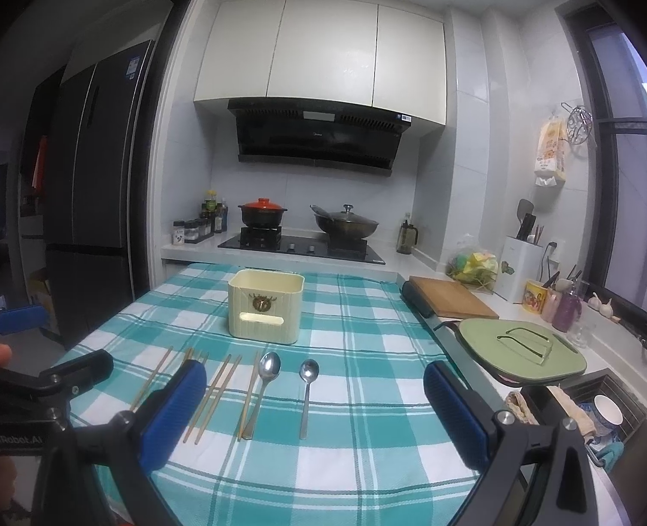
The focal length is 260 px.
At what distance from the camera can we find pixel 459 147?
99.6 cm

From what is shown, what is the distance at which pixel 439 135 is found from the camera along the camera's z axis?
1156mm

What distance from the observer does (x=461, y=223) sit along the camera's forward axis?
3.538ft

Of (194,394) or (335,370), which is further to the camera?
(335,370)

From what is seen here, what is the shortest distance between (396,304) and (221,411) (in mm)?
672

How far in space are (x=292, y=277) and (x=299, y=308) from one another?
0.353ft

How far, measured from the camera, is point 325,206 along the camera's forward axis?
1.544m

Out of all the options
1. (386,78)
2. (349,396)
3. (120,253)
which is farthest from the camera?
(386,78)

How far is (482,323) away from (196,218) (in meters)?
1.351

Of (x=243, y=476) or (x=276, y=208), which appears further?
(x=276, y=208)

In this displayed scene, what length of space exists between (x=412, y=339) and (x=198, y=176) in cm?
130.8

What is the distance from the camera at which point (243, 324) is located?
542 millimetres

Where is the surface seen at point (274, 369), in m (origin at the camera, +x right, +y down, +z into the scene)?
(-0.089, 0.193, 0.445)

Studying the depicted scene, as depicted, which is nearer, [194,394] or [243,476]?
[194,394]

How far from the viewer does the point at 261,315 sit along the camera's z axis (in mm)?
536

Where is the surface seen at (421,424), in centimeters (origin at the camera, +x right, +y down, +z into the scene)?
(16.4, 25.9, 34.9)

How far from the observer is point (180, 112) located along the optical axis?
3.071ft

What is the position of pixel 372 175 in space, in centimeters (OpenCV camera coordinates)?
(29.1, -52.1, 149.9)

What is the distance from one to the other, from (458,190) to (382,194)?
0.547 metres

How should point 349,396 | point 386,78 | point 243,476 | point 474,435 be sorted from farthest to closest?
point 386,78, point 349,396, point 243,476, point 474,435

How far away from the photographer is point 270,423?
1.092ft

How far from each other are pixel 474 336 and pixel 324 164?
1.253 m

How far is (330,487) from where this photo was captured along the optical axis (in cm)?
23.2
